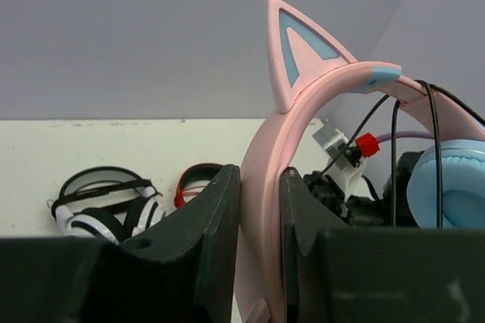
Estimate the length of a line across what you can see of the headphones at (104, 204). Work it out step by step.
True span ~ 15.5 cm
Endpoints: (59, 227), (150, 182)
Apparent span = sqrt((150 - 59)**2 + (227 - 182)**2) = 102 px
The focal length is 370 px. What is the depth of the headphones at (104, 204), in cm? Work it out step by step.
Depth = focal length * true span / apparent span = 370 * 15.5 / 102 = 56.2 cm
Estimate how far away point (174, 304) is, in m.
0.06
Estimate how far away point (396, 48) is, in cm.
94.5
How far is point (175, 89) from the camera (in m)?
0.82
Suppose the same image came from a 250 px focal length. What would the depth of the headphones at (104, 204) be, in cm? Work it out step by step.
Depth = focal length * true span / apparent span = 250 * 15.5 / 102 = 38.0 cm
